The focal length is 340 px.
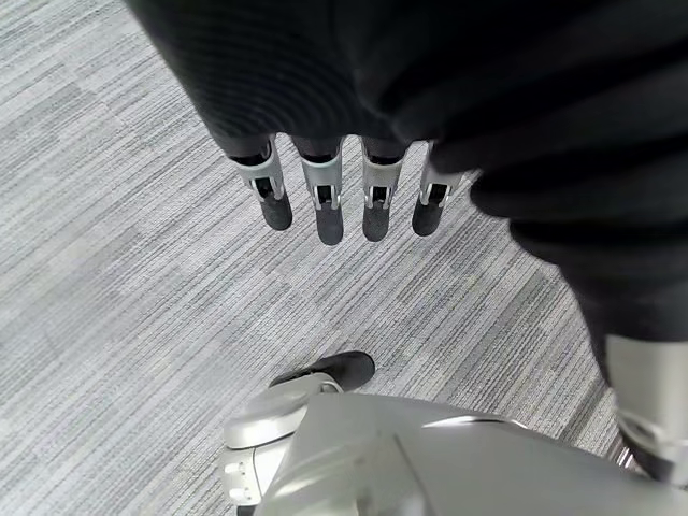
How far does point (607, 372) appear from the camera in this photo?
0.088m

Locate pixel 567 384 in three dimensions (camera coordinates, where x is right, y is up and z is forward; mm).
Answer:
(374, -186, 586)

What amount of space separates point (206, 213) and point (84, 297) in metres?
0.239

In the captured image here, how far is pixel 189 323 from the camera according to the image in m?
0.563

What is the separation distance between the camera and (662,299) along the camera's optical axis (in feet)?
0.224

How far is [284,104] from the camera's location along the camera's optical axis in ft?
0.360

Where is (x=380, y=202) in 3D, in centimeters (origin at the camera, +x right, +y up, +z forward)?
(1.7, 4.4, 19.9)

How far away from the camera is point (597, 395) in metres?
0.585

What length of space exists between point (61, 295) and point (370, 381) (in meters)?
0.529

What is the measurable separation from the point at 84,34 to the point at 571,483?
3.386ft

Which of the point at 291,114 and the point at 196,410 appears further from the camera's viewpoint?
the point at 196,410

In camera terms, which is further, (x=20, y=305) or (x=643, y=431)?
(x=20, y=305)

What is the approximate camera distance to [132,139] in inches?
24.97

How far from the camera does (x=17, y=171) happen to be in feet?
1.958

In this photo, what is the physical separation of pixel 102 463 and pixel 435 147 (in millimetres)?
662

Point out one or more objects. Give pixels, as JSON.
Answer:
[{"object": "grey floor", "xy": [97, 281]}]

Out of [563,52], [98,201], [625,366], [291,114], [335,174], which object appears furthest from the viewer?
[98,201]

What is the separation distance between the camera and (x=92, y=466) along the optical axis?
0.506 m
